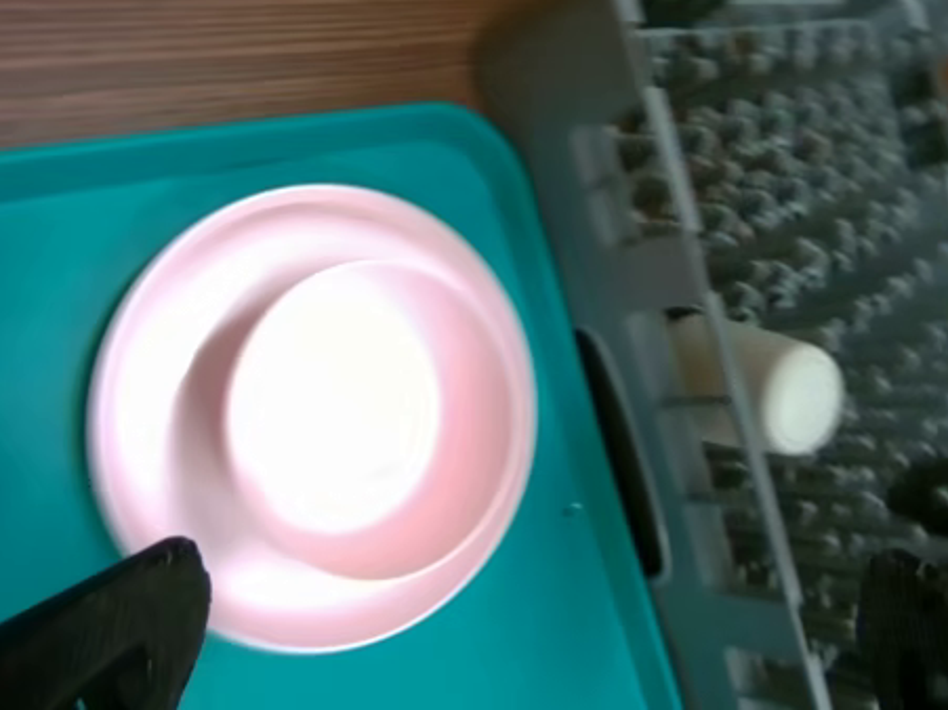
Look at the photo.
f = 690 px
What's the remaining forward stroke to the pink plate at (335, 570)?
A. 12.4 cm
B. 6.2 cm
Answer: A
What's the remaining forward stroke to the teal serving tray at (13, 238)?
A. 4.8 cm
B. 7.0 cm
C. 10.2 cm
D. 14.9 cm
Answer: D
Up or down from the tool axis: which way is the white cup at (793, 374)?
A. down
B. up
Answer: A
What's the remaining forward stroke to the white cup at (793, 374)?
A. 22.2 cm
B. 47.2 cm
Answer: A
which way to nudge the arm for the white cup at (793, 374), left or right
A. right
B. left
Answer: A
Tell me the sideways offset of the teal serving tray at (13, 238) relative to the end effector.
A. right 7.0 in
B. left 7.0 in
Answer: B
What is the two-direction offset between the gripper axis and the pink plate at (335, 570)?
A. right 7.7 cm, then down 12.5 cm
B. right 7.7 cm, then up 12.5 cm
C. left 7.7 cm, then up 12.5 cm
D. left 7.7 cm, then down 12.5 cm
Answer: D
